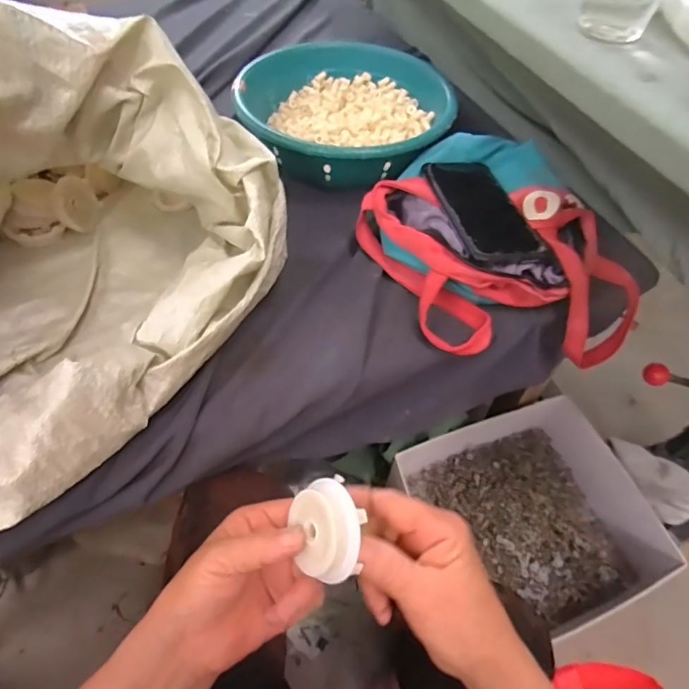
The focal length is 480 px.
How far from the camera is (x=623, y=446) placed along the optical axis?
75.0 centimetres

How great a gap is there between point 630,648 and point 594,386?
1.651 feet

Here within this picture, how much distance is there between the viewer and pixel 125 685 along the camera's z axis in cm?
27.4

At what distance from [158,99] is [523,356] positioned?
1.359 feet

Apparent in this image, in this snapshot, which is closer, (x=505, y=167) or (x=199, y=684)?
(x=199, y=684)

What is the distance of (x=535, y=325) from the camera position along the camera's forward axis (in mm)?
473

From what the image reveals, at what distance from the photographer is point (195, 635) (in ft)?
0.921

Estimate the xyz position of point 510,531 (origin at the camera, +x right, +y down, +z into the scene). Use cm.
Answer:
(23.4, 26.5, 67.3)

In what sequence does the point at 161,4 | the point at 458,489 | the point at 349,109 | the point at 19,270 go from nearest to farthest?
1. the point at 19,270
2. the point at 349,109
3. the point at 458,489
4. the point at 161,4

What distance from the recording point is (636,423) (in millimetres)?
986

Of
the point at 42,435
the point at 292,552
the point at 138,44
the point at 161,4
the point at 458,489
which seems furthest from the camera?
the point at 161,4

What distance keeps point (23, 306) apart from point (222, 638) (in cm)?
35.9

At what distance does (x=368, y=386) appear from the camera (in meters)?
0.441

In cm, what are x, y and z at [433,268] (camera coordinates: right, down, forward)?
(8.4, -7.2, 45.0)

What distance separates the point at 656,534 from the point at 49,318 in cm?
78.4

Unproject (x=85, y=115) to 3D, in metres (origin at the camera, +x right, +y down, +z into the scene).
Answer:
(-0.210, -0.185, 0.385)

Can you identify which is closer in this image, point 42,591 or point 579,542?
point 579,542

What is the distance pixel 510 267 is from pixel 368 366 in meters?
0.161

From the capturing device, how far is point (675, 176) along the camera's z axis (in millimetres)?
355

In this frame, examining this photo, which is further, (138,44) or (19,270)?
(19,270)

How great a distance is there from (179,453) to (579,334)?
1.303 feet

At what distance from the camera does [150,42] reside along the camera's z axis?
1.188 ft

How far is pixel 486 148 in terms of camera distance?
21.05 inches
